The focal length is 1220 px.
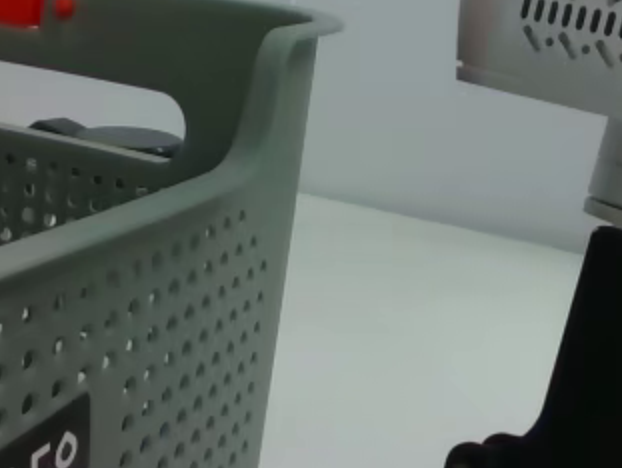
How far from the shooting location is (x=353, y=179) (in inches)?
36.51

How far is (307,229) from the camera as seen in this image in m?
0.836

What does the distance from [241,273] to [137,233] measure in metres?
0.081

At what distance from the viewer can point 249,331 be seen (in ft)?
1.220

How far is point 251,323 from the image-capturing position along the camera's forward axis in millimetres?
372

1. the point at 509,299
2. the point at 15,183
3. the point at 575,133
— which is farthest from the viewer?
the point at 575,133

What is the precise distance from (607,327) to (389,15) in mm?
638

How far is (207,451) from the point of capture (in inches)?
14.26

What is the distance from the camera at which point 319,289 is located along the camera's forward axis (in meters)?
0.718

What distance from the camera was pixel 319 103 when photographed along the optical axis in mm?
923

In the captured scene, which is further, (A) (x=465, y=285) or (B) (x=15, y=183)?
(A) (x=465, y=285)

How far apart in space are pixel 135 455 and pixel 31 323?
7.0 centimetres

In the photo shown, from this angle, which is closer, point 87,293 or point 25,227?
point 87,293

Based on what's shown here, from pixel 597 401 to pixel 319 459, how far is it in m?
0.246

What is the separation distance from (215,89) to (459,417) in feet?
0.717

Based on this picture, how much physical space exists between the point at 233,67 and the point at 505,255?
17.19 inches

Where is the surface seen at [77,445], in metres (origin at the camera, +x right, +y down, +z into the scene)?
(-0.055, 0.049, 0.285)

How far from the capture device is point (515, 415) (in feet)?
1.881

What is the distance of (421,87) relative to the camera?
0.893 m

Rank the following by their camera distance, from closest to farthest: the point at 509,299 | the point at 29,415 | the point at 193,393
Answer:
the point at 29,415
the point at 193,393
the point at 509,299

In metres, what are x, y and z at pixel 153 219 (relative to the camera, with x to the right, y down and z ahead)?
(-0.036, -0.003, 0.280)

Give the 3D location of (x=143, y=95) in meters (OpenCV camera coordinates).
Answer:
(-0.108, -0.090, 0.779)

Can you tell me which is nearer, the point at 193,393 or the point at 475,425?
the point at 193,393
